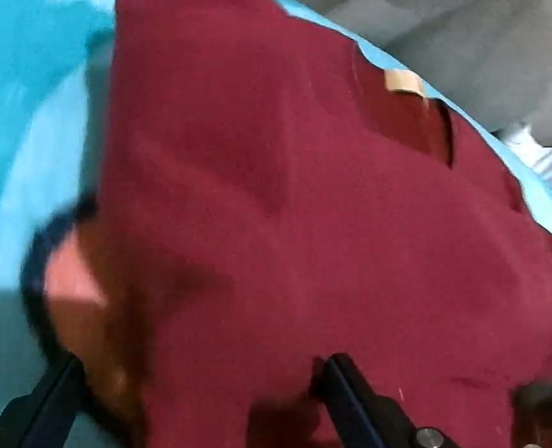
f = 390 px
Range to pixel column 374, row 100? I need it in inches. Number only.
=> 8.9
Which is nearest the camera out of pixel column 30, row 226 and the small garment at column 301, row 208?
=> pixel column 30, row 226
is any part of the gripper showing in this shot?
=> Yes, along the bottom edge.
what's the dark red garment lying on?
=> It's lying on a light blue surface with a dark-outlined orange patch.
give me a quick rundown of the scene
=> A dark red garment is spread over a light blue surface, with a small tan label at its neckline near the top right. Part of an orange patch with a dark outline shows at the left, and there's a grey area in the top right corner. Dark gripper parts poke in along the bottom, and the image is a bit blurry.
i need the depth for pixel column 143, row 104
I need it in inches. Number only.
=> 4.4
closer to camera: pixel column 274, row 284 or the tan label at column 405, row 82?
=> pixel column 274, row 284
